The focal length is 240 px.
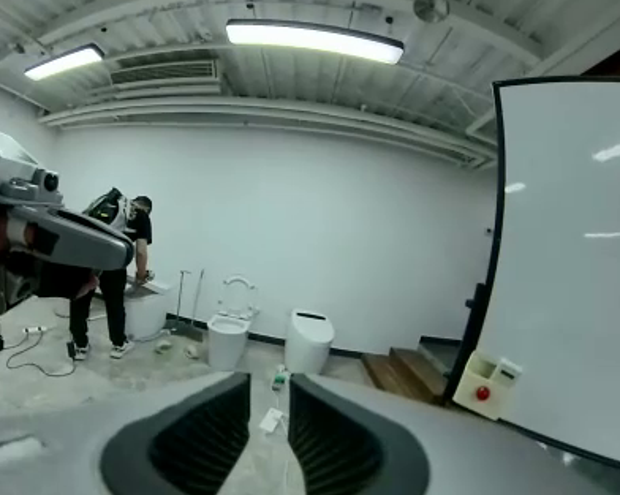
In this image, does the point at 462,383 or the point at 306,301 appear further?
the point at 306,301

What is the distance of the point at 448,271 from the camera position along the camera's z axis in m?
2.795

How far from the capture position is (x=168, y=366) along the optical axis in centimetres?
163.7

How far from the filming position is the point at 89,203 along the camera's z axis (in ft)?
8.006

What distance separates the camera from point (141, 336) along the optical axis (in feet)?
6.133

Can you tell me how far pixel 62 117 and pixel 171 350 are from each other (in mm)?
3483

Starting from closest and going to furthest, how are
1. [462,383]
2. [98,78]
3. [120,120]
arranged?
1. [462,383]
2. [98,78]
3. [120,120]

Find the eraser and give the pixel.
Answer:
(483, 385)

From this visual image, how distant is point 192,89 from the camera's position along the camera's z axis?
1.977 meters

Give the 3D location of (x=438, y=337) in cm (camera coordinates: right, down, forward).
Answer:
(164.3, 110.2, 279.3)

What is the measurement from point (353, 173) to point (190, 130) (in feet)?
6.700

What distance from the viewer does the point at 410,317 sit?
2770 millimetres

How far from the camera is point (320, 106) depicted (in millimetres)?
2203

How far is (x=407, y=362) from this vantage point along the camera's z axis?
2.344 meters

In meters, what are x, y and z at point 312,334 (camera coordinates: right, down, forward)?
(0.033, 0.747, 1.992)

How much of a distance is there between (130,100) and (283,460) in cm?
359.5

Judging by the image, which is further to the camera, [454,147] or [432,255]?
[432,255]

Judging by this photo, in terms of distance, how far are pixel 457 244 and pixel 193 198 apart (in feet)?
10.584
